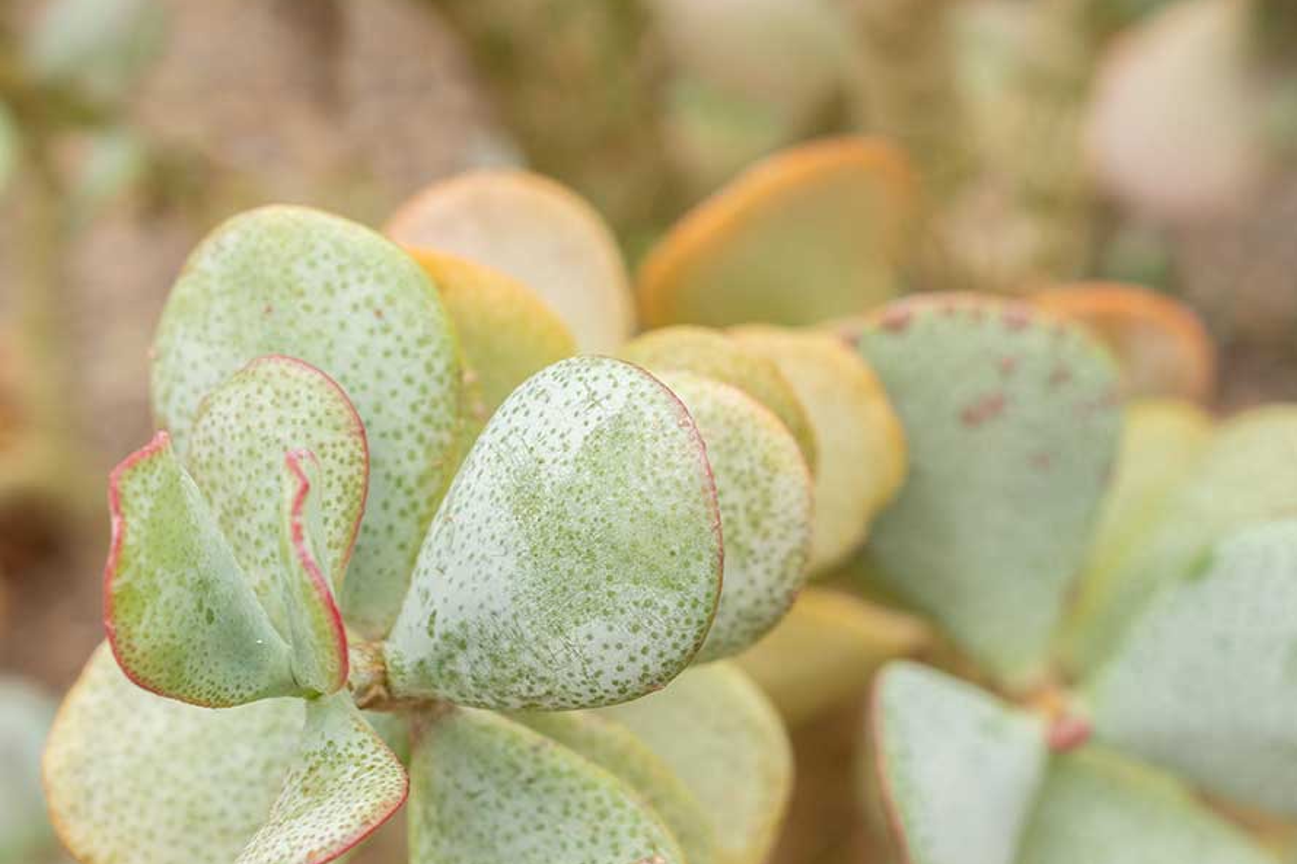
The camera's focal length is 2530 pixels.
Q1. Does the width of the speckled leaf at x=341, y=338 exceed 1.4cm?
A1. Yes.

